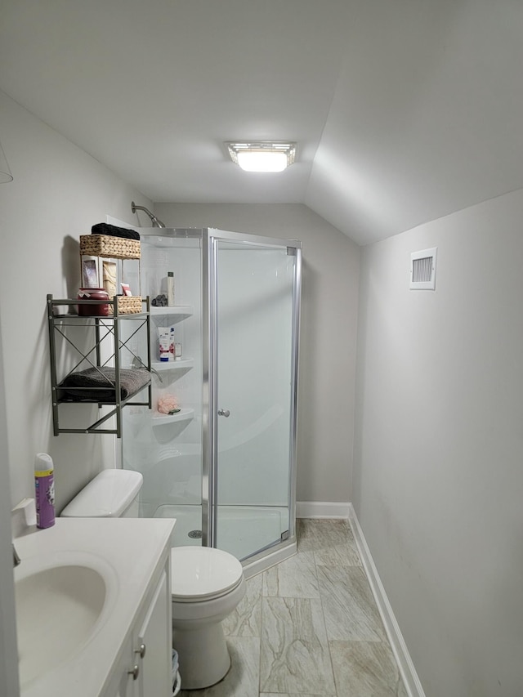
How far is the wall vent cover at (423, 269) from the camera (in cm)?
193.8
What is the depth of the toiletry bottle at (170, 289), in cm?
249.4
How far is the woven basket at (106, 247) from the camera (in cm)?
189.3
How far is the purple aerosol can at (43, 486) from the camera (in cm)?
160.4
